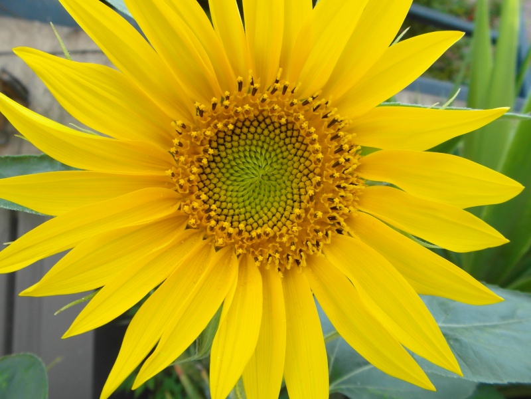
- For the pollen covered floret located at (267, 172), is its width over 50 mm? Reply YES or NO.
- YES
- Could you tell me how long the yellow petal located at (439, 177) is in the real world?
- 55 mm
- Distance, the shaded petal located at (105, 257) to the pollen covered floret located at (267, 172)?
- 77 mm
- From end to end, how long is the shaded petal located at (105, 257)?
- 62 mm
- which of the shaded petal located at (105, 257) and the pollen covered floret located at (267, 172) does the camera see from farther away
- the pollen covered floret
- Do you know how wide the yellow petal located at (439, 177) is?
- 16 mm
